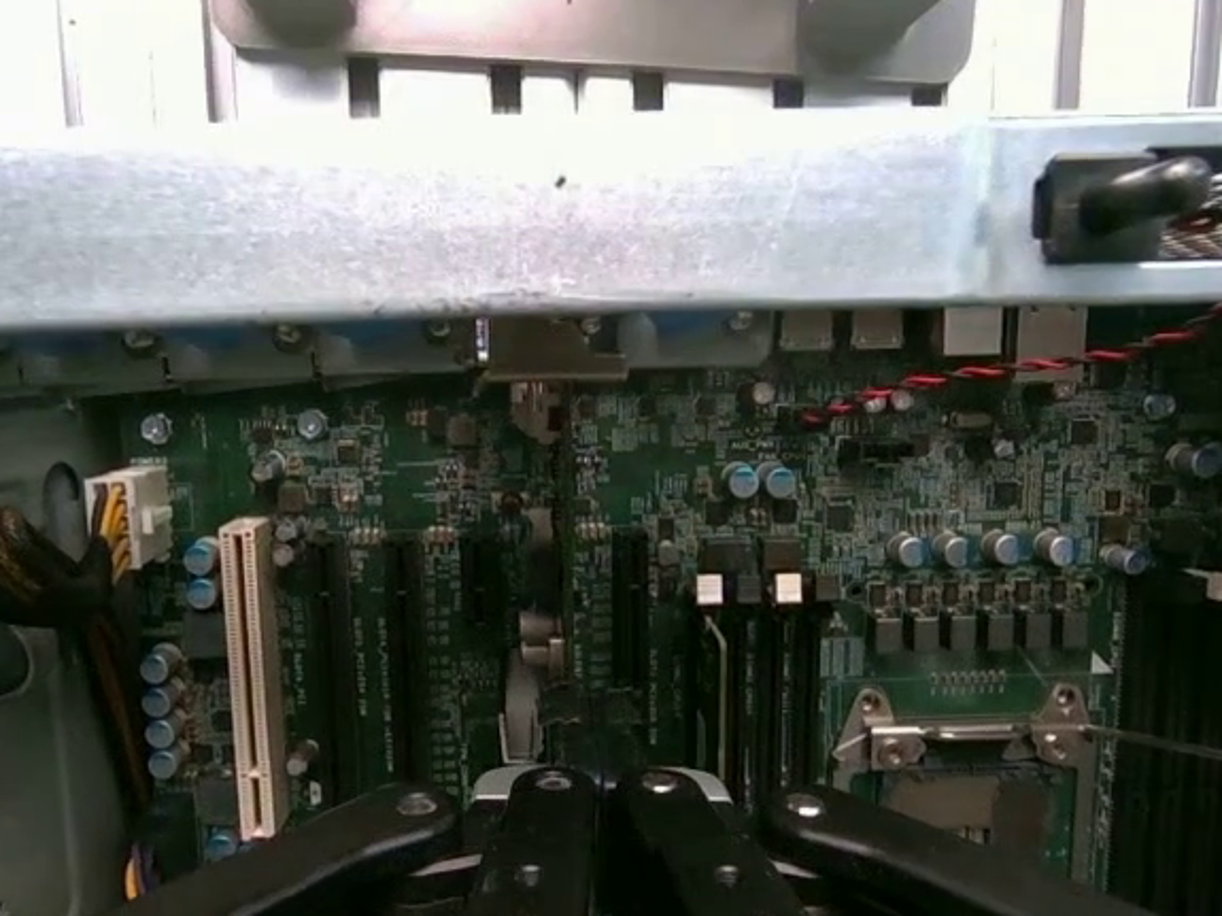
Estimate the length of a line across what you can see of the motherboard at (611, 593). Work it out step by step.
Actual size ≈ 27.4 cm
Edges: (139, 582), (1124, 607)
Size in pixels = √((1124 − 139)² + (607 − 582)²) = 985 px
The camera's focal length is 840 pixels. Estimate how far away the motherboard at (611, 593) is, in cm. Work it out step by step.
Depth = focal length × actual size / size in pixels = 840 × 27.4 / 985 = 23.4 cm
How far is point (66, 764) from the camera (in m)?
0.206
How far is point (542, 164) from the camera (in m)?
0.072
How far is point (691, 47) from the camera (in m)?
0.229
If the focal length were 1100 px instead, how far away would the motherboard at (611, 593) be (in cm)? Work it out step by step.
Depth = focal length × actual size / size in pixels = 1100 × 27.4 / 985 = 30.6 cm
